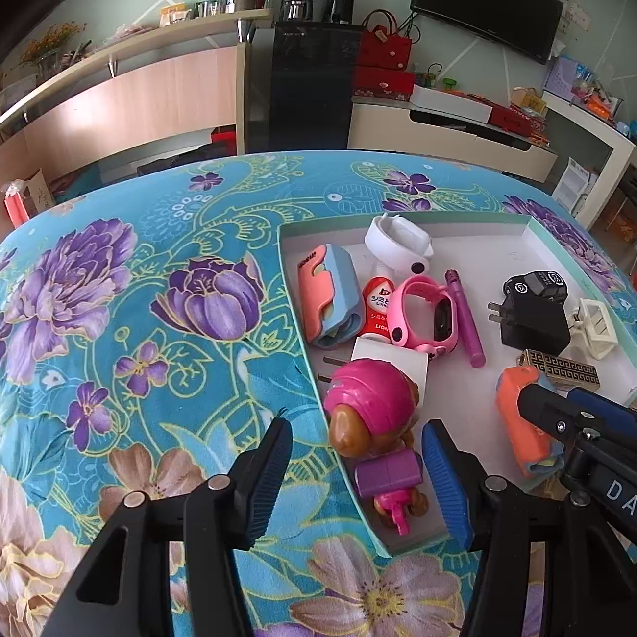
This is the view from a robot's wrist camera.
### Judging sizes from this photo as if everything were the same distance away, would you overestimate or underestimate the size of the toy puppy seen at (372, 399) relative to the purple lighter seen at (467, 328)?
overestimate

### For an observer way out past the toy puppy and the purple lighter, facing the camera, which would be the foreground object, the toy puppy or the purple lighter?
the purple lighter

